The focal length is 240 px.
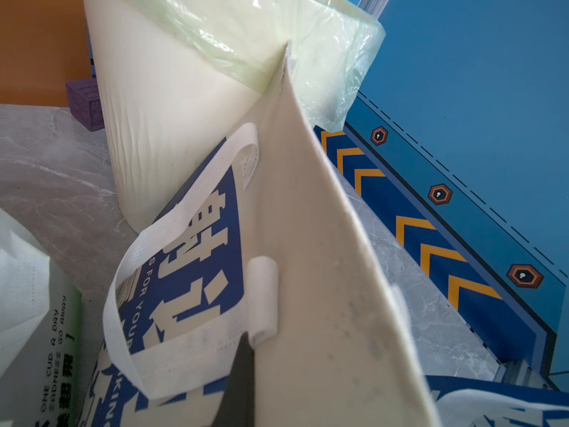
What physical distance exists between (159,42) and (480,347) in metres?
0.663

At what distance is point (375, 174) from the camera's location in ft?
2.269

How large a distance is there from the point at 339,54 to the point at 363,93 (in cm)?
58.2

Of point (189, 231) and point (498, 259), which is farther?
point (498, 259)

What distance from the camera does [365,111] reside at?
681 millimetres

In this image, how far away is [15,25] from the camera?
11.46 inches

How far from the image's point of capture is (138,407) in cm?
11.7

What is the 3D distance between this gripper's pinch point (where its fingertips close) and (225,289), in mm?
29

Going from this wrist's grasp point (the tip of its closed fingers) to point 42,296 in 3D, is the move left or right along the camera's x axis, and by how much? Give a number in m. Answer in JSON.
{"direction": "left", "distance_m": 0.133}

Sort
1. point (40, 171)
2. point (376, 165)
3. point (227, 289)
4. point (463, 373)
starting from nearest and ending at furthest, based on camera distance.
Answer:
1. point (227, 289)
2. point (40, 171)
3. point (463, 373)
4. point (376, 165)

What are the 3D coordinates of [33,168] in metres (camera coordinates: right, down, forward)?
(-0.353, -0.059, 0.293)

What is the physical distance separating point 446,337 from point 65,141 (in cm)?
72.4

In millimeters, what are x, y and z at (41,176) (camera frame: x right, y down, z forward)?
(-339, -48, 293)

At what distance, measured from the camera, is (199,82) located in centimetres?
15.3

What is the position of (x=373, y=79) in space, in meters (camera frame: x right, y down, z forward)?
(0.226, -0.328, 0.652)

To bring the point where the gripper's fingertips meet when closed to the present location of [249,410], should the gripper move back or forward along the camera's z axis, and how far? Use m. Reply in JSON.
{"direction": "back", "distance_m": 0.036}

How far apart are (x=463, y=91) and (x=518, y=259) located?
0.324m

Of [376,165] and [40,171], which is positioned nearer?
[40,171]

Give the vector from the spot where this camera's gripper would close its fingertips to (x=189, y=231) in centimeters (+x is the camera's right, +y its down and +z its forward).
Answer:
(-6.0, -3.7, 7.5)

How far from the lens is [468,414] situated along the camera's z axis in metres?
0.220

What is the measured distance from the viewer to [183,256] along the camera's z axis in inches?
6.25

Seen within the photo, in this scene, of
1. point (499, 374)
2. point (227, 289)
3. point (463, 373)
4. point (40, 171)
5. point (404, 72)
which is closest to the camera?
point (227, 289)

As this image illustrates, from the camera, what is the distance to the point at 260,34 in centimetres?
13.3

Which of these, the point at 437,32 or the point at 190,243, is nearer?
the point at 190,243

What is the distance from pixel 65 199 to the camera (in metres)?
0.291

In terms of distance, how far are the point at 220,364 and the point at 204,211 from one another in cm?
9.9

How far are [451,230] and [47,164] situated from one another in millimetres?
772
